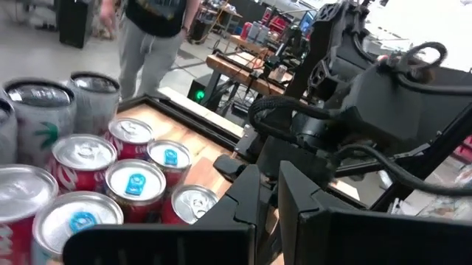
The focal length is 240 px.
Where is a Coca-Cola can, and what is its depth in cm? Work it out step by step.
Position in the image: (135, 179)
Opposite edges: (119, 161), (154, 213)
Size in the image = sqrt((154 - 119)**2 + (213 - 161)**2) = 63 px
True size ~ 6.0 cm
Depth = focal length * true size / size in the image = 240 * 6.0 / 63 = 22.9 cm
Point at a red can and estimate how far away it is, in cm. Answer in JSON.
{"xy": [128, 135], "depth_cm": 28.5}
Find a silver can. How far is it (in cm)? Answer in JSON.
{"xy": [81, 209], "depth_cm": 17.2}
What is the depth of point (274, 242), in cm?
23.4
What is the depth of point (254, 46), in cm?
184.8
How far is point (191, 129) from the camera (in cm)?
70.9
